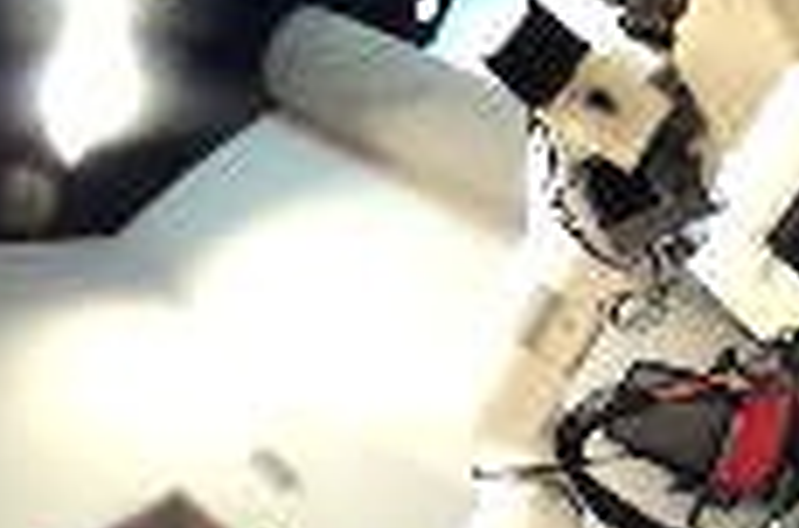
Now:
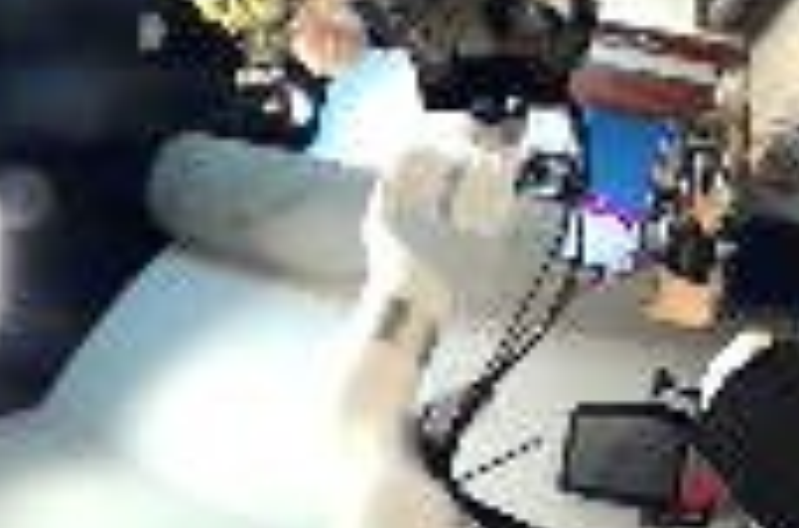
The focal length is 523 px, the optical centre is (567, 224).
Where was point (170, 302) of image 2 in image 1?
[272, 166]
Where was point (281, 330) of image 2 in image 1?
[374, 214]
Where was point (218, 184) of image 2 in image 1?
[337, 62]
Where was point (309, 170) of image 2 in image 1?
[429, 68]
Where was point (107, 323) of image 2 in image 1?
[201, 171]
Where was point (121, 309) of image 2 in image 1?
[218, 161]
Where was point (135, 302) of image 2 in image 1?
[235, 158]
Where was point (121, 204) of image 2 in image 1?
[233, 59]
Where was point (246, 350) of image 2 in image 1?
[336, 227]
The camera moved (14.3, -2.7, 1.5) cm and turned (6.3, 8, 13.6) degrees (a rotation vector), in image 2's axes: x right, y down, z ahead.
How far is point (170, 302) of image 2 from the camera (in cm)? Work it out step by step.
In image 1: (272, 166)
Lens distortion: too large to triangulate
Depth by eye ≈ 241.6 cm
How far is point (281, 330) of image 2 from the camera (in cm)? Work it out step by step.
In image 1: (374, 214)
Lens distortion: too large to triangulate
Depth by eye ≈ 242.5 cm
